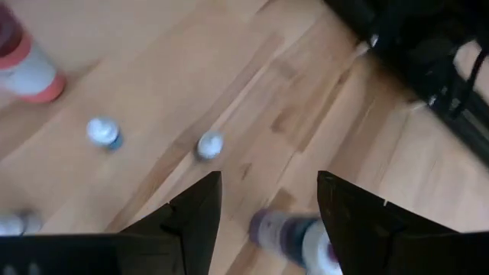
How far away is the small bottle located at (31, 79) from the hand's fingertips? 15.9 cm
How far must you still advance to be level with the white cap located at (102, 128)? 5.0 cm
Operator check: the white cap located at (102, 128) left or right of TCP? left
How far do you have to raise or lower the gripper, in its own frame, to point straight at the white cap located at (102, 128)? up by 0.7 cm
